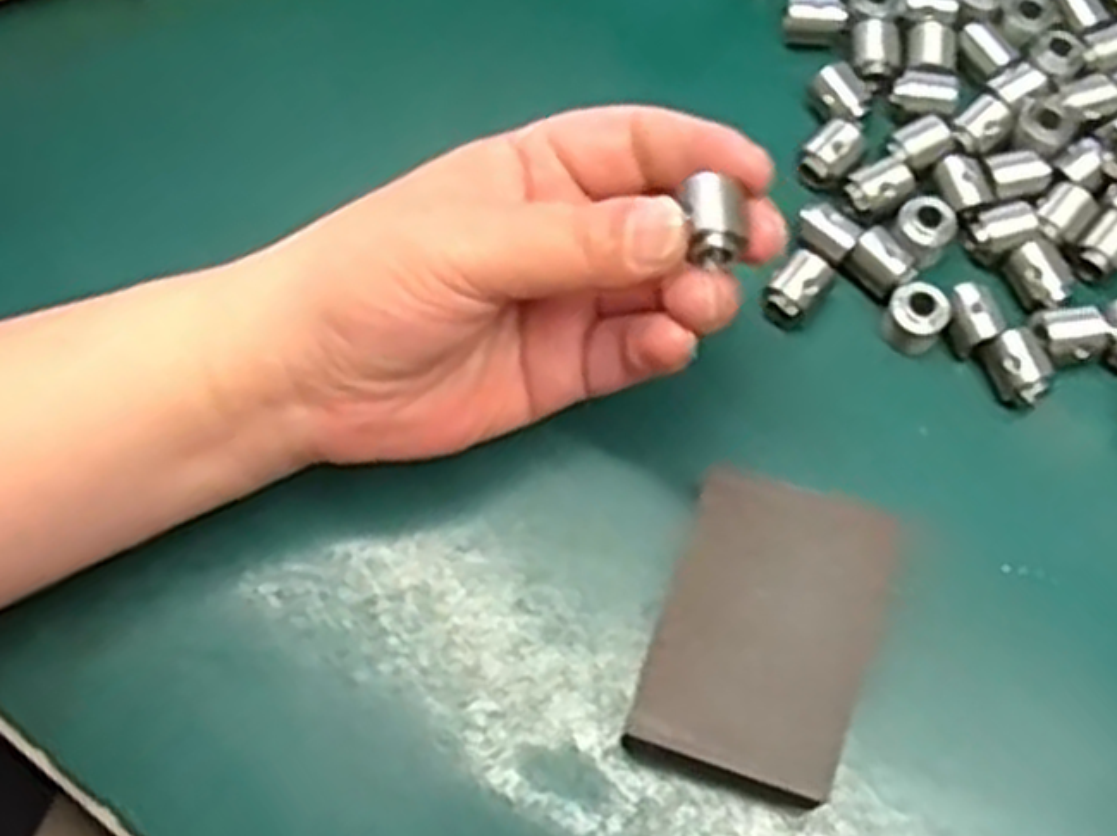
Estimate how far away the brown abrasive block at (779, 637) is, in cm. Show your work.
Opposite edges: (815, 490), (722, 772)
True span ≈ 7.2 cm
Span in pixels = √((815 - 722)² + (772 - 490)²) = 297 px
Focal length ≈ 1280 px
Depth = focal length × true span / span in pixels = 1280 × 7.2 / 297 = 31.0 cm
